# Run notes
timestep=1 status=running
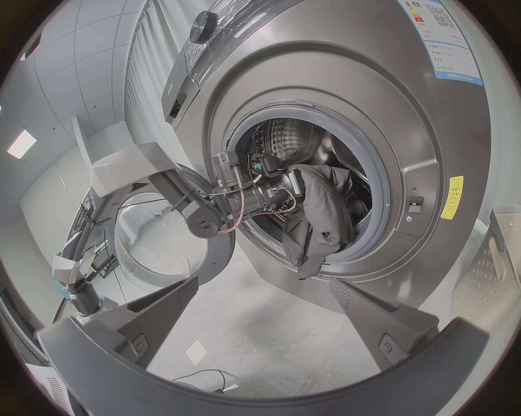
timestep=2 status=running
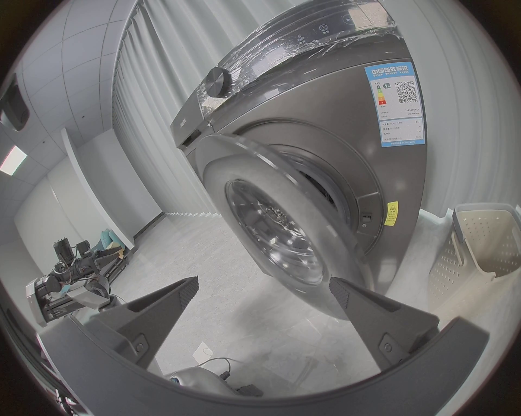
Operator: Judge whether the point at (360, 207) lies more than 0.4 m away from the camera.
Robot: No.
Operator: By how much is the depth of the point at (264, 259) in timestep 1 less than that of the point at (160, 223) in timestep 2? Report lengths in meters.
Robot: 2.393 m.
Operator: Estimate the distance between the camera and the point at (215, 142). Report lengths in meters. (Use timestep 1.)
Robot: 0.279 m.
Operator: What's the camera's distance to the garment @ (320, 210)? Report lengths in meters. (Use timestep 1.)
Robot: 0.228 m.
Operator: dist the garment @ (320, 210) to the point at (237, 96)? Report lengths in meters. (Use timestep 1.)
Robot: 0.228 m.
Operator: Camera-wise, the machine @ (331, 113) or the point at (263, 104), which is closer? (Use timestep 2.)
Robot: The machine @ (331, 113).
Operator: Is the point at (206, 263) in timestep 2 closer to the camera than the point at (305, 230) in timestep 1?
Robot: No.
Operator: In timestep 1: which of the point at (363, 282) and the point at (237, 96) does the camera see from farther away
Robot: The point at (363, 282).
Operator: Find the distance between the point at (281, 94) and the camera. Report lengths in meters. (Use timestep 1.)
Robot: 0.147 m.
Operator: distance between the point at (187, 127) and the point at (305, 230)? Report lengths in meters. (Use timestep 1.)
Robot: 0.371 m.
